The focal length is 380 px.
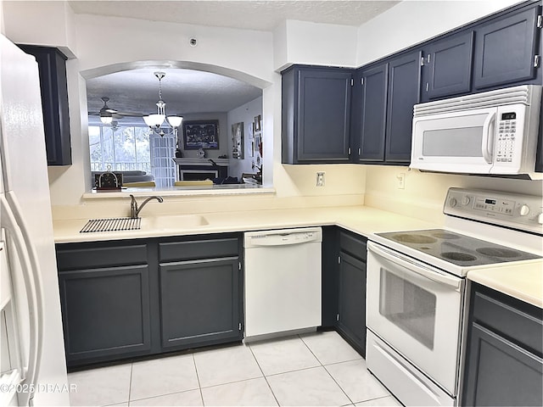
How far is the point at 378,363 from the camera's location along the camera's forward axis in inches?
86.9

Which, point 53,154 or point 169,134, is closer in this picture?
point 53,154

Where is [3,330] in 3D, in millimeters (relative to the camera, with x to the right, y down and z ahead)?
(-855, 405, 1201)

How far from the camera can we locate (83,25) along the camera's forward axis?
260cm

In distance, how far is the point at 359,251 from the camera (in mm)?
2426

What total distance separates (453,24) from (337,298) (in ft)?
6.20

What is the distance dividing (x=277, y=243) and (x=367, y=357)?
2.97ft

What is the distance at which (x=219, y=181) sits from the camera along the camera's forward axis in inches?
282

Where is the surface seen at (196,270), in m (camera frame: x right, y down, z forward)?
(-0.49, 0.44, 2.46)

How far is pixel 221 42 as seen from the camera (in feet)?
9.46

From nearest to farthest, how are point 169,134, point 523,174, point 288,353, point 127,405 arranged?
point 523,174 → point 127,405 → point 288,353 → point 169,134

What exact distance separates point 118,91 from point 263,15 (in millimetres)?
4416

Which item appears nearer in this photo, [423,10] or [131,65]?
[423,10]

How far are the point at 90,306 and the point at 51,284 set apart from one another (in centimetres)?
76

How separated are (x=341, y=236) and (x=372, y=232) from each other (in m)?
0.39

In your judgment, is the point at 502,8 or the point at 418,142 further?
the point at 418,142

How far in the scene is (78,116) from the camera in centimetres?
265

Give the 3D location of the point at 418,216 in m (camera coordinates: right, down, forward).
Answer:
(1.06, 0.09, 2.71)

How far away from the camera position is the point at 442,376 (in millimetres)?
1715

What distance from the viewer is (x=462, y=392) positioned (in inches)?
65.0

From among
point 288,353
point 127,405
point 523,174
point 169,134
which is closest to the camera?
point 523,174

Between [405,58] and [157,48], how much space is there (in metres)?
1.73

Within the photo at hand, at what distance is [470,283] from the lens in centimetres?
160
